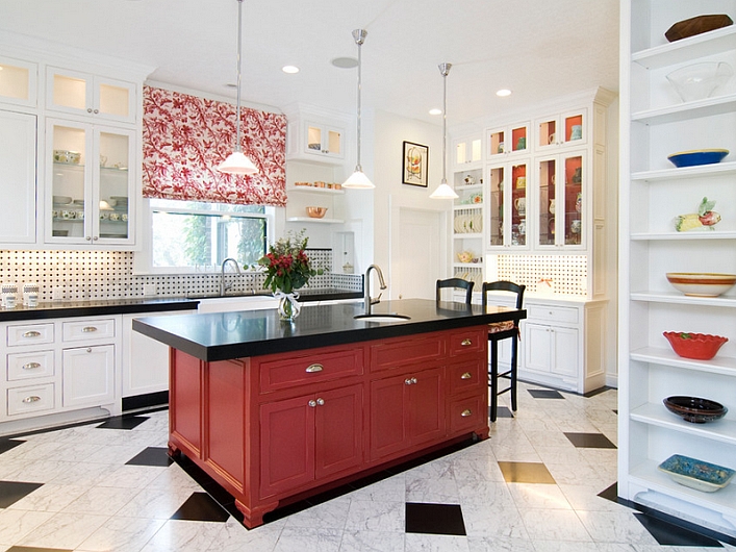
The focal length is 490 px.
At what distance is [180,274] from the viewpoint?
4.78 meters

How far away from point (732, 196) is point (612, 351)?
288 centimetres

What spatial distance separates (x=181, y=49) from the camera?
151 inches

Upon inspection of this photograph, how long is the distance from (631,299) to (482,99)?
10.3 feet

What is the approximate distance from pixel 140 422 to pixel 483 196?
167 inches

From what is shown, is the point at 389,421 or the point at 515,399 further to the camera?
the point at 515,399

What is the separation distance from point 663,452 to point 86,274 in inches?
177

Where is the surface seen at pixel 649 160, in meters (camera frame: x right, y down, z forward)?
(1.57, -0.65, 2.76)

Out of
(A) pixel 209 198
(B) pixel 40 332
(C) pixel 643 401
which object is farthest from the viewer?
(A) pixel 209 198

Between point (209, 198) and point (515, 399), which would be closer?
point (515, 399)

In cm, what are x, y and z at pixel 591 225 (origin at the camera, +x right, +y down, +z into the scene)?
(219, -49, 480)

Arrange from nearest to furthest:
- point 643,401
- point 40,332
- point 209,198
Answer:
point 643,401 < point 40,332 < point 209,198

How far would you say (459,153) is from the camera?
6.13 m

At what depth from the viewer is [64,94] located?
390 centimetres

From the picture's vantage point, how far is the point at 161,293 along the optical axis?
4675 millimetres

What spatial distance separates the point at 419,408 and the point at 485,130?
3.86 metres

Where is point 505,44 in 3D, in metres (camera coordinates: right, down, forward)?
(1.04, -1.76, 3.73)

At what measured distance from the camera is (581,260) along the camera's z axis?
5156 millimetres

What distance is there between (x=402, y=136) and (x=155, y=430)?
12.9 ft

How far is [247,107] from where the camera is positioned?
5.14 m

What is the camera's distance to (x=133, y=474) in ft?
9.44

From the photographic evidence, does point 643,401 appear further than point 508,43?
No

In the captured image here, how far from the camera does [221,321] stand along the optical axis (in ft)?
9.53
